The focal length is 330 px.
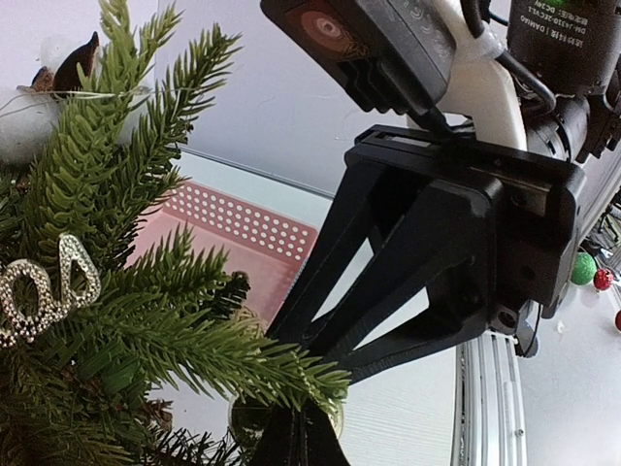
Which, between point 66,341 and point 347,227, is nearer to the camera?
point 66,341

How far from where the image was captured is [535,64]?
10.6 centimetres

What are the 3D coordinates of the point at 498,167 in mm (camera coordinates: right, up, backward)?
(64, 20, -94)

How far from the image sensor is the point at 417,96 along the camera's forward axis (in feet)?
0.25

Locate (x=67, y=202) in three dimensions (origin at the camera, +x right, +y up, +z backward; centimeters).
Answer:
(-6.0, 0.7, -7.0)

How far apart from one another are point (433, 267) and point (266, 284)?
40.1 cm

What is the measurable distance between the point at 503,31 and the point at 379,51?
564 millimetres

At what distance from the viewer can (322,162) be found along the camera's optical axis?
0.69 m

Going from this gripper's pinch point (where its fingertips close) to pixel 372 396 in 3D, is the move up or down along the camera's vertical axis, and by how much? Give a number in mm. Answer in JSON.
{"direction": "down", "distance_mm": 154}

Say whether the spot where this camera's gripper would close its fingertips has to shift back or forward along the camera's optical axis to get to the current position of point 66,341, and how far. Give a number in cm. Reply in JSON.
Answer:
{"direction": "back", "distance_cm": 2.1}

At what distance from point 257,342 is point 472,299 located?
0.08 metres

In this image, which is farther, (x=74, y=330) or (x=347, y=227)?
(x=347, y=227)

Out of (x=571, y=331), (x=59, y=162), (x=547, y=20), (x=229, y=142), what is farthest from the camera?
(x=229, y=142)

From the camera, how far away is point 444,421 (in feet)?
1.14

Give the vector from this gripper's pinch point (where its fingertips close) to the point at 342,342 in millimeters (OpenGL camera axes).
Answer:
(12, 19, -2)

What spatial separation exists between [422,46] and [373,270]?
2.49 inches

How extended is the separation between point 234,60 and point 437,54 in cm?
63.2

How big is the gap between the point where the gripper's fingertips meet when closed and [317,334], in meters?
0.02

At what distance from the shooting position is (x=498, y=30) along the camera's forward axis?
42.6 centimetres

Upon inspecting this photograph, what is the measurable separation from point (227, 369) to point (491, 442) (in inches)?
16.89

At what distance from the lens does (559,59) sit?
96 mm

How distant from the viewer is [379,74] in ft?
0.24

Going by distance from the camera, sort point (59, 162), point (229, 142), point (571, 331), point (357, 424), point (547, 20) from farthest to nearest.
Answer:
point (229, 142), point (571, 331), point (357, 424), point (547, 20), point (59, 162)

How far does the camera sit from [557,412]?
35.1cm

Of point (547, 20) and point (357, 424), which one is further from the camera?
point (357, 424)

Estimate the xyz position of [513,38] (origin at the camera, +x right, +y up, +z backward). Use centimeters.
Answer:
(9.6, 8.5, -11.1)

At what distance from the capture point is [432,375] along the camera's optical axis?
40.0 cm
